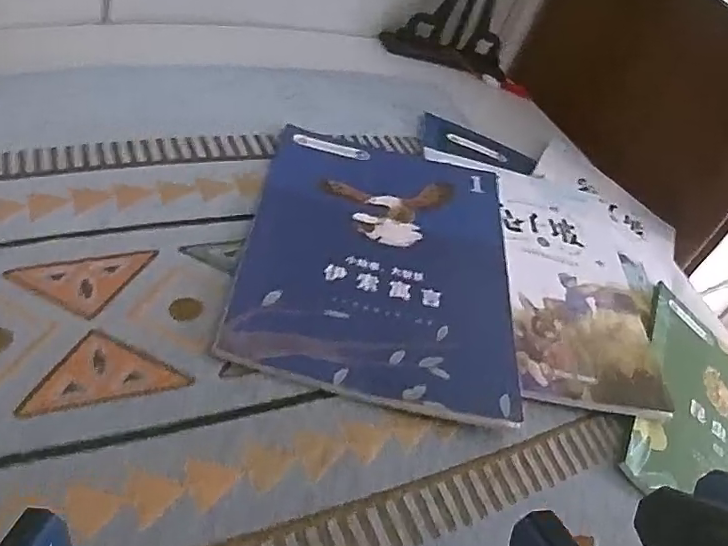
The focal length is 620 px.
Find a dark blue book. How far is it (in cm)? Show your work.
Location: (371, 274)
Edges: (246, 244), (510, 305)
Span in pixels = √((510 - 246)² + (305 - 244)²) = 271 px
Real span ≈ 16.4 cm
Distance from the camera = focal length × real span / span in pixels = 620 × 16.4 / 271 = 37.5 cm
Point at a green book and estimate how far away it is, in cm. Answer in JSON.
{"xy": [727, 414], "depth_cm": 38.3}
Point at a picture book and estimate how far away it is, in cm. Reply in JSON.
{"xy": [582, 346], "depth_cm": 36.6}
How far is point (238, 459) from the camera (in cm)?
27.1
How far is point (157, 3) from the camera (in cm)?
50.8
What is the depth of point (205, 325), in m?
0.312
